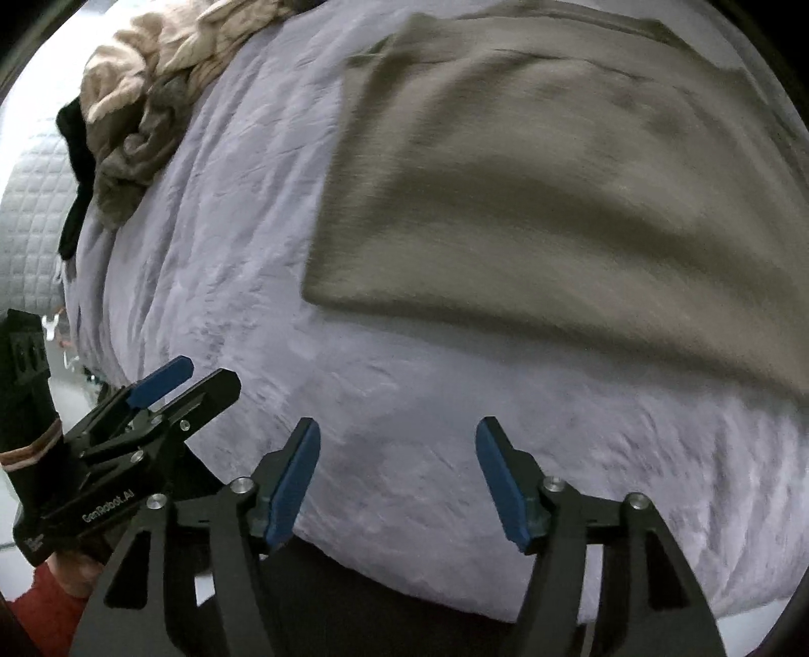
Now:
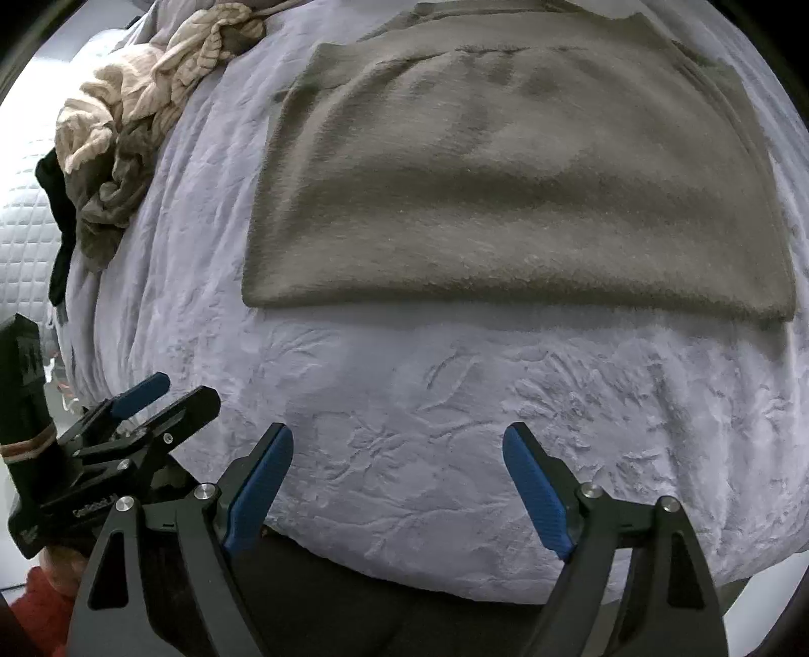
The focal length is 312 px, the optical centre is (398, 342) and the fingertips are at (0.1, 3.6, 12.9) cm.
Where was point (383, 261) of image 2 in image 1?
[495, 285]
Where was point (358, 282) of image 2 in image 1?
[462, 303]
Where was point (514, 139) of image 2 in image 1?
[643, 179]
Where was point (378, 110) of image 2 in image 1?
[496, 103]
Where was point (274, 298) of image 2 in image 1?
[345, 299]
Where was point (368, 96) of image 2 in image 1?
[482, 84]
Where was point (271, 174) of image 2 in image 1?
[350, 148]
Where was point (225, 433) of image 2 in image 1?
[258, 438]
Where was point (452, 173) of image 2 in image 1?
[584, 201]
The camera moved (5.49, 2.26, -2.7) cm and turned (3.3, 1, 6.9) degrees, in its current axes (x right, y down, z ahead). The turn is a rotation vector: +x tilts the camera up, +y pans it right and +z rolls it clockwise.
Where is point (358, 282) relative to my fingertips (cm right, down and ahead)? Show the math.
Same point in image 1: (462, 303)
Lens distortion: small
Corrected for the turn = (462, 303) rotated by (-3.3, -1, -6.9) degrees = (452, 314)
Parallax in x = 452 - 358 = 94 px
Pixels from centre = 452 - 398 = 54 px
Depth = (focal length * move right - pixels from centre * move ahead) / parallax = (312 * 5.49 - 54 * (-2.7)) / 94 = (1712.88 - (-145.8)) / 94 = 1858.68 / 94 = 19.8 cm
Right of the camera = (x - centre x) * depth / focal length = (358 - 398) * 19.8 / 312 = -2.5 cm
Down from the camera = (y - centre y) * depth / focal length = (282 - 342) * 19.8 / 312 = -3.8 cm
From the fingertips = (right, down, depth) - fingertips = (-2.5, -3.8, 19.8) - (0.1, 3.6, 12.9) = (-2.6, -7.4, 6.9) cm
Is that point where the fingertips would close? no
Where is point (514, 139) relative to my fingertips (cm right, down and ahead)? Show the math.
Same point in image 1: (643, 179)
Lens distortion: too large to triangulate
Depth by eye: about 13.8 cm
Right of the camera: about 6.5 cm
Down from the camera: about -11.4 cm
From the fingertips = (right, down, depth) - fingertips = (6.5, -11.4, 13.8) - (0.1, 3.6, 12.9) = (6.4, -15.0, 0.9) cm
Is that point where the fingertips would close? no
